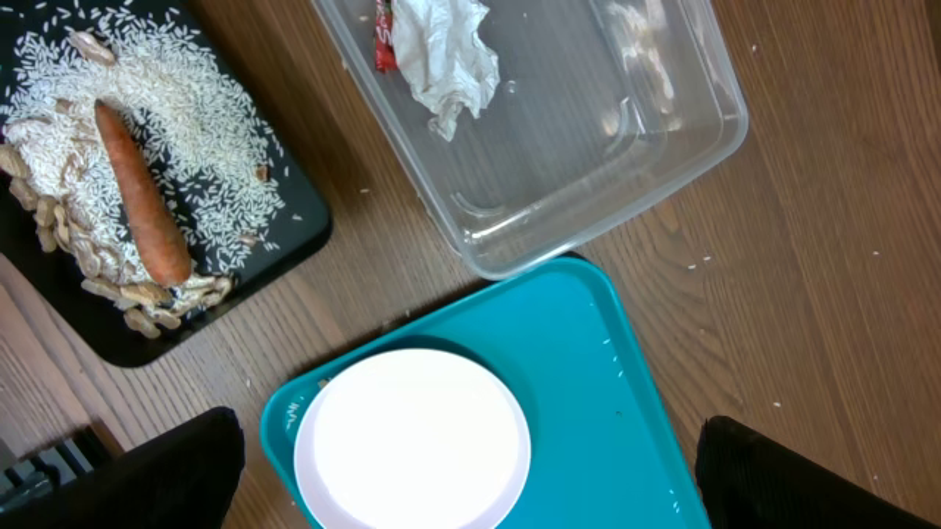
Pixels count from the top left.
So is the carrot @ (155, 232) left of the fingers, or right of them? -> left
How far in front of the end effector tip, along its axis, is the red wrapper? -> 0.278 m
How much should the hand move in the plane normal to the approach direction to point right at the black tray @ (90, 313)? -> 0.268 m left, 0.104 m down
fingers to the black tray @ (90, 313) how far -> 0.357 m
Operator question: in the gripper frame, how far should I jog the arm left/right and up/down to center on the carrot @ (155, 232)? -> 0.209 m left, 0.045 m down
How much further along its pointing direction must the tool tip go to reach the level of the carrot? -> 0.218 m
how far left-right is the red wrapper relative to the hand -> 0.058 m left
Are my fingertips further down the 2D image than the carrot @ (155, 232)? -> yes
